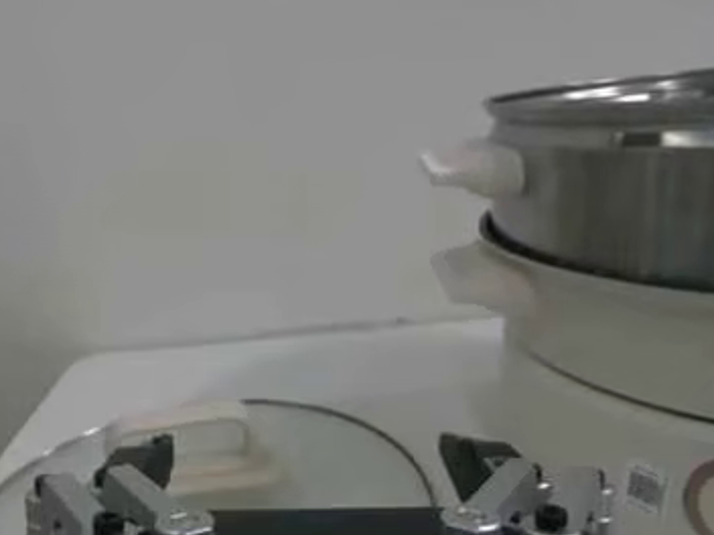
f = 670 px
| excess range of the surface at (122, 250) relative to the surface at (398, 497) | 23.1 cm |
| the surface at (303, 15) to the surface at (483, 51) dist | 16.4 cm |
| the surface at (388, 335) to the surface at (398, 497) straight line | 26.2 cm |
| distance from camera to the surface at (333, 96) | 61.3 cm |
